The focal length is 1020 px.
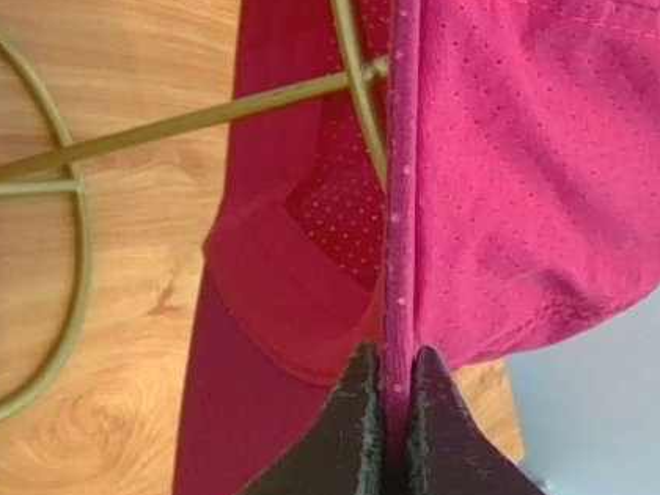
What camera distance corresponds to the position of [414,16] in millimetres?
147

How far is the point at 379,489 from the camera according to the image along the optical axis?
0.092 m

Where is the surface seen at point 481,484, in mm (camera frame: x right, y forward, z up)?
(14, 92, -22)

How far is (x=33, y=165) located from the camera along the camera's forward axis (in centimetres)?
36.3

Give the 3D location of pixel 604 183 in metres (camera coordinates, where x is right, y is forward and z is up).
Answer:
(0.052, 0.189, 0.012)

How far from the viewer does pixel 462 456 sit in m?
0.100

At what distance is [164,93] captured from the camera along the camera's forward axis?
1.522 ft

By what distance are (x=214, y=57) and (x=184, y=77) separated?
36 mm

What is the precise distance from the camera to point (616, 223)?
19.5 centimetres

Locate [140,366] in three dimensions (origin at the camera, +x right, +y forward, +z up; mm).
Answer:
(-73, 408, -47)

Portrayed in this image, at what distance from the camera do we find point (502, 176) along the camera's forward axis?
0.570ft

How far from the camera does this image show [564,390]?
919 millimetres

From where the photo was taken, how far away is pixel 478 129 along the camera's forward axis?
6.62 inches
